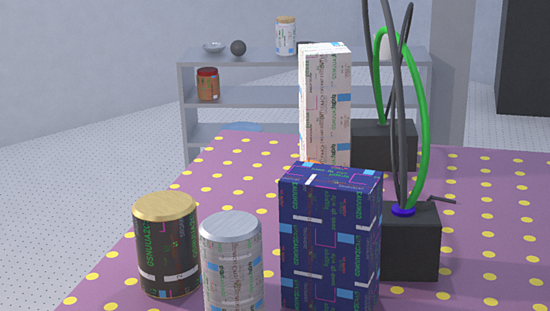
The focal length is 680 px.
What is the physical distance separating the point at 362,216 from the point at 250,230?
0.115 metres

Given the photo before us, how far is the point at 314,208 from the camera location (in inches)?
28.02

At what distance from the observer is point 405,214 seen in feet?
2.629

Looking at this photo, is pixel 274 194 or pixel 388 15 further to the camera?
pixel 274 194

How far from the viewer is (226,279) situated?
0.700 meters

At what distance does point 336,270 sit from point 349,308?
4.7 cm

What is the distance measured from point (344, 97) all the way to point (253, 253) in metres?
0.399

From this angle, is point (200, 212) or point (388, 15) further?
point (200, 212)

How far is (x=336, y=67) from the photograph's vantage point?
100.8 cm

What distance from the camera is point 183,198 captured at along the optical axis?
79.4 centimetres

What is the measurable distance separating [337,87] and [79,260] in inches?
72.60

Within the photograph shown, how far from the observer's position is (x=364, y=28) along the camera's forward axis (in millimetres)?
1055

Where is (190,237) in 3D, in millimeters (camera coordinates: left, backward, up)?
(97, -779, -94)

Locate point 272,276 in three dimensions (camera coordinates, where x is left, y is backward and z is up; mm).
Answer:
(3, -837, -148)

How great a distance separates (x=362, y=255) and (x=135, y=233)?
259mm

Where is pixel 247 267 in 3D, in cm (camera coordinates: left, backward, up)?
(2.8, -70.0, -11.5)

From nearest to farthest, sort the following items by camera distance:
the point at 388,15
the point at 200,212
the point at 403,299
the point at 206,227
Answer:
the point at 206,227 < the point at 403,299 < the point at 388,15 < the point at 200,212

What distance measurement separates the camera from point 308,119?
3.393ft

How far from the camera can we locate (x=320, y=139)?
3.444ft

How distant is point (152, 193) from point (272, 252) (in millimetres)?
182

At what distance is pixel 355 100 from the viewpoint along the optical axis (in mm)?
2357

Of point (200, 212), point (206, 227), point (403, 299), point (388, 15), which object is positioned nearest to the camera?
point (206, 227)
